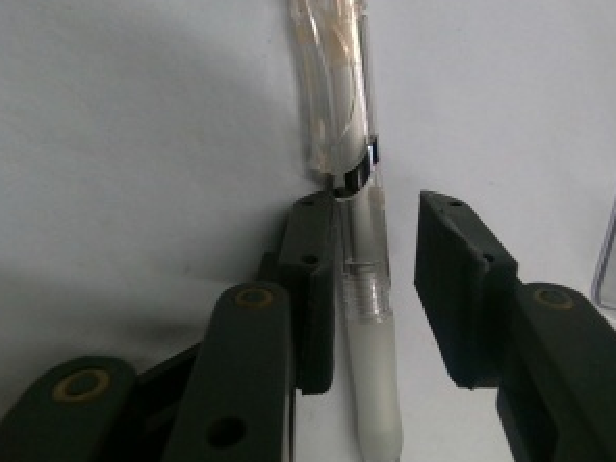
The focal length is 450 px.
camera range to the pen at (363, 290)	9.7 cm.
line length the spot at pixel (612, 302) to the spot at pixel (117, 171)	20.3 cm.
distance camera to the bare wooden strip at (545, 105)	Bare wooden strip not visible.
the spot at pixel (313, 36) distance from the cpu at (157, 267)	No cpu visible.
